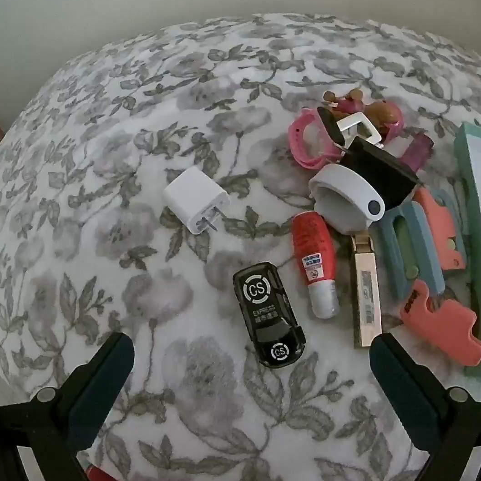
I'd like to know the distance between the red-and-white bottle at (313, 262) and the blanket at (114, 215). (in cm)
19.5
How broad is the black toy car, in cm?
3.1
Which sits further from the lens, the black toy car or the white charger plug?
white charger plug
